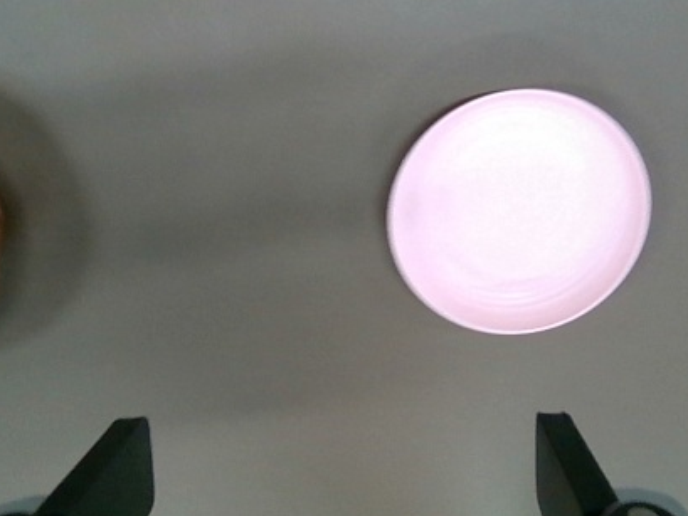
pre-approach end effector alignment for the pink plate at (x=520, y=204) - right 11.9 cm, up 0.7 cm
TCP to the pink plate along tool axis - 35.1 cm
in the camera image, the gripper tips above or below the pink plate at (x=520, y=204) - below
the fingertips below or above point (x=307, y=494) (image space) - above
